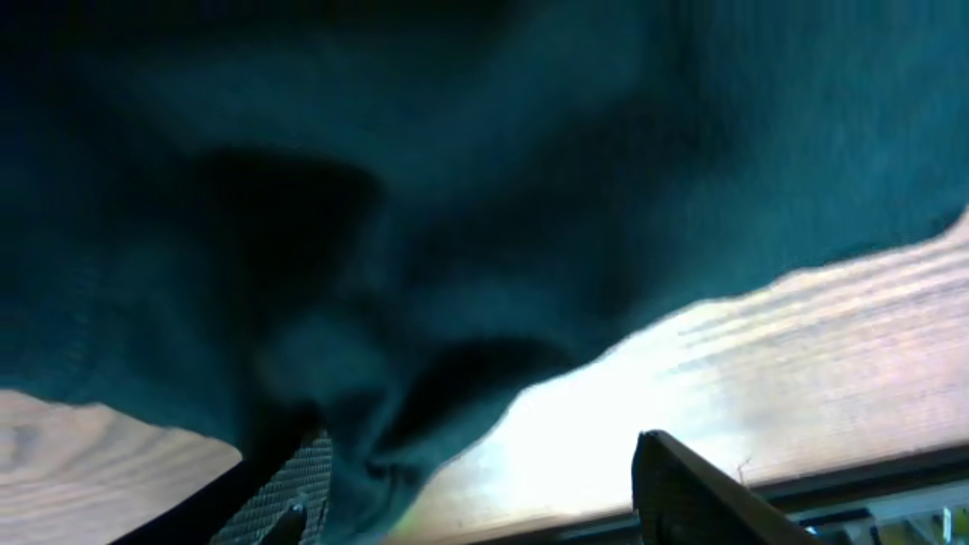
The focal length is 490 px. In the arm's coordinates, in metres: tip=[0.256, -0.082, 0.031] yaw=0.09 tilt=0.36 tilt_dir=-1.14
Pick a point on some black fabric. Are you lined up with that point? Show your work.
Black fabric: pixel (361, 203)
Where the gripper would land: (466, 324)
Offset right in the image ≈ -0.019 m
Offset up in the image ≈ 0.031 m
Image right, in the arm's axes = (cos(yaw), sin(yaw)) = (cos(0.09), sin(0.09)) = (0.996, 0.090)
Image up, in the arm's axes = (-sin(yaw), cos(yaw)) = (-0.090, 0.996)
Move = offset right * image right + offset up * image up = -0.019 * (0.996, 0.090) + 0.031 * (-0.090, 0.996) = (-0.022, 0.029) m
New position = tip + move = (0.256, -0.082) + (-0.022, 0.029) = (0.234, -0.053) m
Distance to move = sqrt((-0.022)^2 + 0.029^2) = 0.036 m
Lined up (within 0.02 m)? 0.036 >= 0.02, so no
